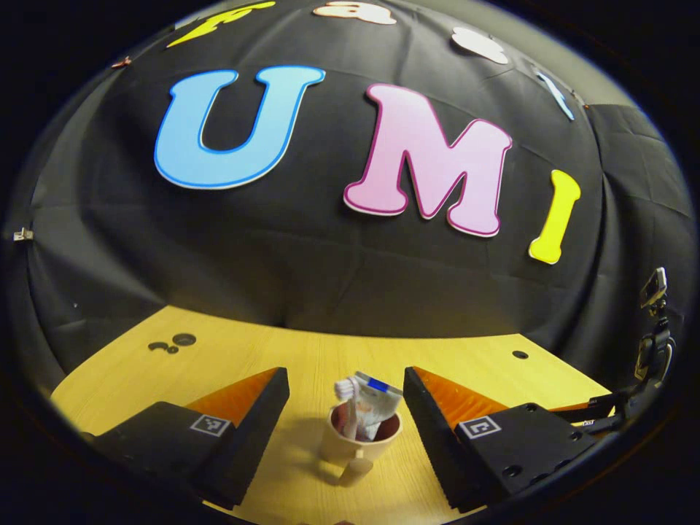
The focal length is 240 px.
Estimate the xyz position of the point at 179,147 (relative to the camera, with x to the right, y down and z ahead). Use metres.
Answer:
(-0.309, -0.241, 0.290)

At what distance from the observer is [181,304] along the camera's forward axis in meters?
0.445

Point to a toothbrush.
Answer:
(345, 389)

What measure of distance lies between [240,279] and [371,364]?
0.326 metres

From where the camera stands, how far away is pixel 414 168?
38.4cm

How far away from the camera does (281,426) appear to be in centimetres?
22.7

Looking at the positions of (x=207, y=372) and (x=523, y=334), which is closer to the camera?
(x=207, y=372)

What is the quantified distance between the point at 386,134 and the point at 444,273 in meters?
0.341

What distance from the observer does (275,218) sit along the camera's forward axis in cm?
38.9

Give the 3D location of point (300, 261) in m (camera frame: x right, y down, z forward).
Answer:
(-0.093, -0.003, 0.430)

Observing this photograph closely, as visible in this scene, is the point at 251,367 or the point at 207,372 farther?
the point at 251,367

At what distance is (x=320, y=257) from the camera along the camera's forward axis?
16.97 inches

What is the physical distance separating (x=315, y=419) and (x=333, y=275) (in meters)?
0.296

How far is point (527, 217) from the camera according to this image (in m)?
0.452

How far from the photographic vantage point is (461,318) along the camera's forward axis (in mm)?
540

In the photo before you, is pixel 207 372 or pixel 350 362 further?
pixel 350 362

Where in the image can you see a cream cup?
[358, 440]

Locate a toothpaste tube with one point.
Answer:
(377, 402)

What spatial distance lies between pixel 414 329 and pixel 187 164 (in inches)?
24.94

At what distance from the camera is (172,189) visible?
0.326m
